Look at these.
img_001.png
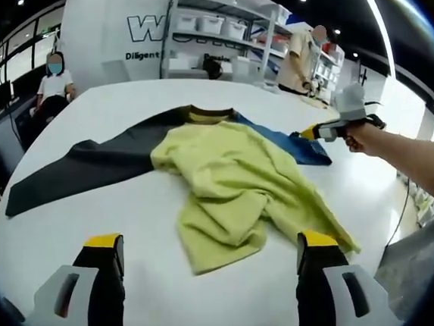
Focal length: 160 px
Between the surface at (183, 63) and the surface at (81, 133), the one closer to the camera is the surface at (81, 133).
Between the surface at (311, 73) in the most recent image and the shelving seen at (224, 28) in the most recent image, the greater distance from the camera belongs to the shelving seen at (224, 28) in the most recent image.
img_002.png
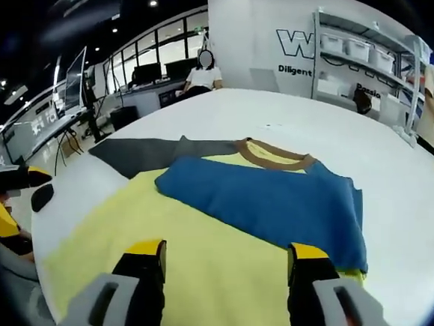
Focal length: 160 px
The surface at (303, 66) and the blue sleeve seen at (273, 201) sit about 2.515 m from each other.
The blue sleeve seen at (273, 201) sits 0.179 m from the camera.
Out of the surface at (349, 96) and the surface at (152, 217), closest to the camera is the surface at (152, 217).
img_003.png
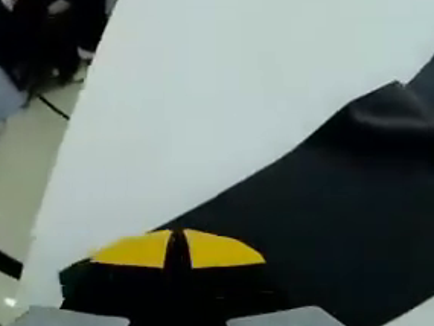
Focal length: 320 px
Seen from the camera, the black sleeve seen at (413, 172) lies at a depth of 0.154 m.
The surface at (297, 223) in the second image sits 0.150 m from the camera.
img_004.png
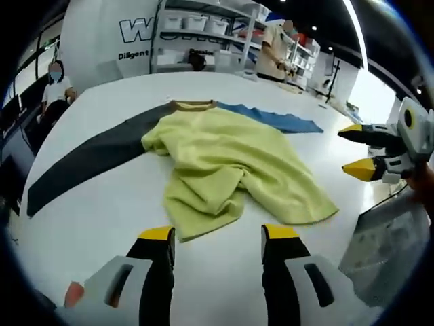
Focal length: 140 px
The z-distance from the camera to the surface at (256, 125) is 0.340 m.
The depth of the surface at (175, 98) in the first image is 0.525 m.
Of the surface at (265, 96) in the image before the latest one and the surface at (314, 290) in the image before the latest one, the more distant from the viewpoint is the surface at (265, 96) in the image before the latest one.
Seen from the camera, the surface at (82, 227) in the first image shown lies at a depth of 0.127 m.
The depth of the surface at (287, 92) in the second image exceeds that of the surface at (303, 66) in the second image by 0.343 m.
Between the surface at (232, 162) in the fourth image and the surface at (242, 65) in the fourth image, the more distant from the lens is the surface at (242, 65) in the fourth image.
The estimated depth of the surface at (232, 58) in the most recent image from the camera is 1.906 m.
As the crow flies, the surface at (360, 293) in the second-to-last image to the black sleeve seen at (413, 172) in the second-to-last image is 0.069 m.
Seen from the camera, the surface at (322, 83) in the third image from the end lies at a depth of 1.360 m.
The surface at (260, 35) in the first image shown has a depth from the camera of 2.194 m.
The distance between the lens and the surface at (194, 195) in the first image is 0.197 m.
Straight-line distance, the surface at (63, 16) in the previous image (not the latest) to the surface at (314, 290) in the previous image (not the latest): 1.663 m.
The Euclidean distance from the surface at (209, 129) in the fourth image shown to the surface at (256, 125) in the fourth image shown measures 0.127 m.
